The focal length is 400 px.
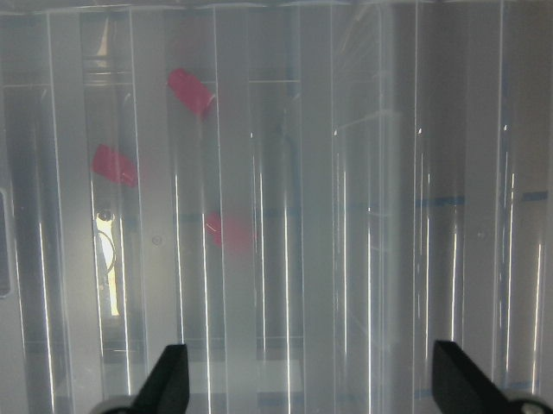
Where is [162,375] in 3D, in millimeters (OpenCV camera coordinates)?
(-37, 52, 122)

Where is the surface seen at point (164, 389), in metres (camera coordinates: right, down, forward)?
(-0.034, 0.054, 0.116)

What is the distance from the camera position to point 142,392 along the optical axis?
11.3 cm

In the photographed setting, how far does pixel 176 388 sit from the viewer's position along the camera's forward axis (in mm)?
130

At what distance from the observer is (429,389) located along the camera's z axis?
0.306 meters

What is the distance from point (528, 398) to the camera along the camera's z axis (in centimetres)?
34.8

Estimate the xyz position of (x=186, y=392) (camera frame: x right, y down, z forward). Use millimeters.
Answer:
(-34, 68, 143)

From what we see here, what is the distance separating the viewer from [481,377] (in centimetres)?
11.6

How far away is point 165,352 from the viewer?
13.9 centimetres

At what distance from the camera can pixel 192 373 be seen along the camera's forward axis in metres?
0.291

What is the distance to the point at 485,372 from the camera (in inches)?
12.55

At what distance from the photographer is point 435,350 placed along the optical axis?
0.149 meters
